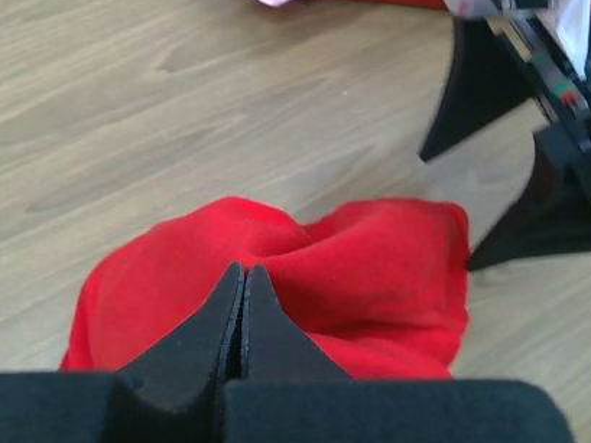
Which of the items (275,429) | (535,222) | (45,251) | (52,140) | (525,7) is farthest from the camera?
(52,140)

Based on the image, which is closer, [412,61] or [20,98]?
[20,98]

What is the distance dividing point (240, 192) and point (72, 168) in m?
0.13

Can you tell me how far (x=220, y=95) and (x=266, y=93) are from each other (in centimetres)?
3.9

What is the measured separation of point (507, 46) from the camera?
12.64 inches

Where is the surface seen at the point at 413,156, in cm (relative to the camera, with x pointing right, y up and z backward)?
(9.6, 5.3, -46.5)

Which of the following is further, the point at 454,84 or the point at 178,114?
the point at 178,114

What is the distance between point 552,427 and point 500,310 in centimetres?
42.2

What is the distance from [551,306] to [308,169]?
0.21m

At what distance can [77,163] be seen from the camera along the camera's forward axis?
42.6 centimetres

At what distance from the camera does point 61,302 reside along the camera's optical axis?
38.9cm

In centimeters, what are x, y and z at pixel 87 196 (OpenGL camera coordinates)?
(-15.7, 1.8, -41.8)

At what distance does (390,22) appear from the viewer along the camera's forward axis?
0.51m

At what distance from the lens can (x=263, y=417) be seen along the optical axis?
0.03 meters

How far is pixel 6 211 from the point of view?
1.331ft

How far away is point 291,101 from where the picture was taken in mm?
468

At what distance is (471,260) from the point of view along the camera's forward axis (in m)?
0.33

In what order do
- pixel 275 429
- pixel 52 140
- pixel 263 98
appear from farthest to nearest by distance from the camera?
pixel 263 98 → pixel 52 140 → pixel 275 429

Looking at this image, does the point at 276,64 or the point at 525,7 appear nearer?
the point at 525,7

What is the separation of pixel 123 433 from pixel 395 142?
445mm

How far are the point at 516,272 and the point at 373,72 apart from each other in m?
0.20

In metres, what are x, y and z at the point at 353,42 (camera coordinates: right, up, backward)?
(0.051, 0.158, -0.497)

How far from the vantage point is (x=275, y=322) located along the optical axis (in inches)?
4.08
